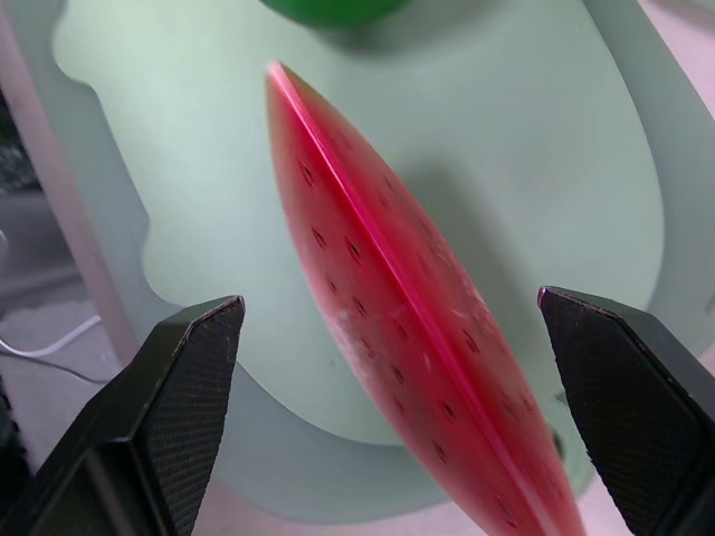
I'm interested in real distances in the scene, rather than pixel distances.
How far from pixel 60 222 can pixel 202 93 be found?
0.075 meters

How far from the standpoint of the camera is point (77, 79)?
0.176 metres

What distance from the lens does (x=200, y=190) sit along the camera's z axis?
0.542ft

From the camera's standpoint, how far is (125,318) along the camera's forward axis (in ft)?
0.548

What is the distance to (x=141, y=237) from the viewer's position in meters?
0.168

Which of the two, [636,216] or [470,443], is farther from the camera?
[636,216]

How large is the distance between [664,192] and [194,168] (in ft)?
0.551

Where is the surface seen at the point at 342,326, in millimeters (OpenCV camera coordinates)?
(-2, 14, 105)

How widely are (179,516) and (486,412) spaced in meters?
0.052

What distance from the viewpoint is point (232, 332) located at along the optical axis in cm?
9.6

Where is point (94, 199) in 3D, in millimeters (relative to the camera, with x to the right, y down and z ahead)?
(-101, -27, 172)

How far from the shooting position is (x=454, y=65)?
0.161 meters

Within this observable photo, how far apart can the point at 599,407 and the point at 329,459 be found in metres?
0.100

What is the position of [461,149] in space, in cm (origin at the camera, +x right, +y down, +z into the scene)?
(3.9, -4.2, 15.8)

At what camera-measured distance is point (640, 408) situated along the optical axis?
6.7 cm

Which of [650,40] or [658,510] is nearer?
[658,510]

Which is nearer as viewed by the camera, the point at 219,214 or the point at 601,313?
the point at 601,313

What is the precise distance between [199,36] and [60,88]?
0.061 metres

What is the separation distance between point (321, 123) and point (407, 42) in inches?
3.78

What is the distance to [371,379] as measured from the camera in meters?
0.104

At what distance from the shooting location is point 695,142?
15.1cm
